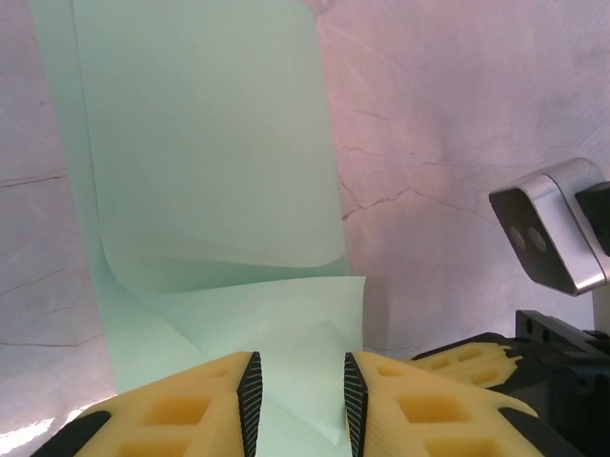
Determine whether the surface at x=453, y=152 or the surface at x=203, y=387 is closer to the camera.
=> the surface at x=203, y=387
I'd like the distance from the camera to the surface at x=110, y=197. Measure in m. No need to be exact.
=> 0.12 m
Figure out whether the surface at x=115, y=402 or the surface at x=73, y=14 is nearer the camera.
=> the surface at x=115, y=402
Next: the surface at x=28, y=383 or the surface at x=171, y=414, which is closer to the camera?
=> the surface at x=171, y=414
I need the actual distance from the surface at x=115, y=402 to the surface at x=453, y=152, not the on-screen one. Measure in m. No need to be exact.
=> 0.20 m
